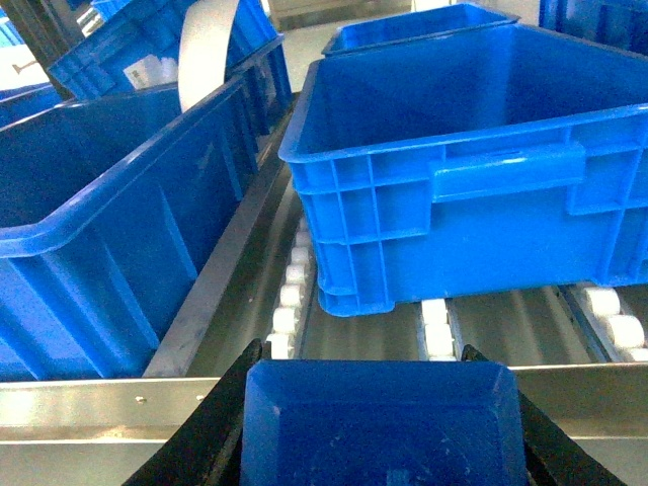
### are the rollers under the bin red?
No, they're white.

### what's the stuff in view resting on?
A metal rack or conveyor frame with rows of small white rollers.

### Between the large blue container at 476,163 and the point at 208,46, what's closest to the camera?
The large blue container

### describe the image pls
Blue plastic bins sit on a metal frame with white rollers, with a blue and black gripper at the bottom edge.

